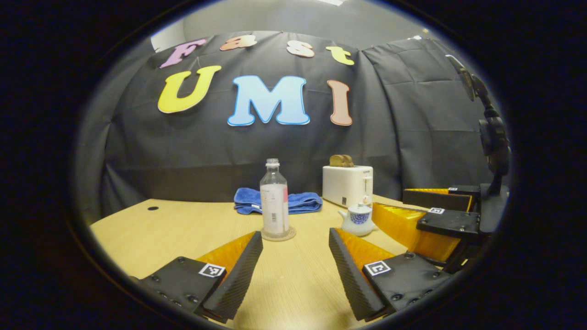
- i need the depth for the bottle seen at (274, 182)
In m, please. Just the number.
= 0.315
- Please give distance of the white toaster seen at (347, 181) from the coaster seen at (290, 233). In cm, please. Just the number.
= 30.0
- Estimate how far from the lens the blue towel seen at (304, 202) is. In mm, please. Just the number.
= 531
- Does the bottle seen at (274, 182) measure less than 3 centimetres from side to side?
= no
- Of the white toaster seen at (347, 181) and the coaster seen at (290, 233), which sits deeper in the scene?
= white toaster
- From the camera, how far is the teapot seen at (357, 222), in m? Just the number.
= 0.306
